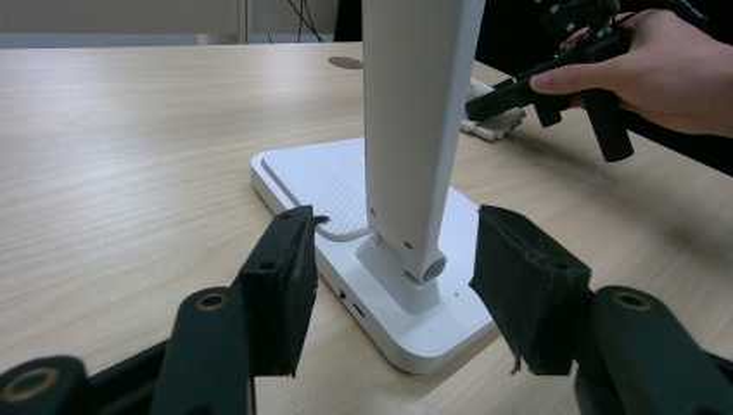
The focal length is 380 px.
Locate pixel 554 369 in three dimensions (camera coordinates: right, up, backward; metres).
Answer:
(0.038, -0.032, -0.075)

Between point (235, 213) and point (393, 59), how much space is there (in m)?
0.154

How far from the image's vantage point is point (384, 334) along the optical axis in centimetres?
16.0

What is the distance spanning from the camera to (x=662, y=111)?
278mm

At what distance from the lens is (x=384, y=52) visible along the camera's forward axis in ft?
0.354

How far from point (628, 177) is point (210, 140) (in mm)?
382

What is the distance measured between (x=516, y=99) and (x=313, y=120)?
0.626 ft

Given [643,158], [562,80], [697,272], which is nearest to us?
[697,272]

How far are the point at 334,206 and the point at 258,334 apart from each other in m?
0.141

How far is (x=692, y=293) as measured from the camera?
24.2 centimetres

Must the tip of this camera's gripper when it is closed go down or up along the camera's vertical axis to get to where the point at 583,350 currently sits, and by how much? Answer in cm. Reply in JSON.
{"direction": "down", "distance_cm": 1.9}

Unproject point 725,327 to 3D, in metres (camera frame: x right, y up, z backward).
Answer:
(0.213, -0.071, -0.222)

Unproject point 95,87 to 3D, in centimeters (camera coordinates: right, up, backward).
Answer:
(-23.2, 10.4, -31.9)

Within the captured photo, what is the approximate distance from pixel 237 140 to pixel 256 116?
4.6 cm

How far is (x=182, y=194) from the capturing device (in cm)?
23.1

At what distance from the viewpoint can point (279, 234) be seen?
0.087 meters

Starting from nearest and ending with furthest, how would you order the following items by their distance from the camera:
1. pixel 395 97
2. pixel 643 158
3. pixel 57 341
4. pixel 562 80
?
pixel 395 97 → pixel 57 341 → pixel 562 80 → pixel 643 158

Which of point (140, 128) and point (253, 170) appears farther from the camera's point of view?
point (140, 128)

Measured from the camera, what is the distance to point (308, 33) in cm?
172.4

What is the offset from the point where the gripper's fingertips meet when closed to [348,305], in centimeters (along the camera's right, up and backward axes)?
(-1.8, -3.9, -6.6)

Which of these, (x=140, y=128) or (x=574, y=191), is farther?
(x=574, y=191)

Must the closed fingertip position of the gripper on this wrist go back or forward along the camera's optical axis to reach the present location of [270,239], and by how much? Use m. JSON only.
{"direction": "back", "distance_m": 0.029}

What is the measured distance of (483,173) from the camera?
1.046 ft

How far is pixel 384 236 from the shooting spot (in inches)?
6.51

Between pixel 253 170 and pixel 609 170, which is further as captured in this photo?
pixel 609 170

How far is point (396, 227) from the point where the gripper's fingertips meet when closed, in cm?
3.9

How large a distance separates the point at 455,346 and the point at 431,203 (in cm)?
7.2
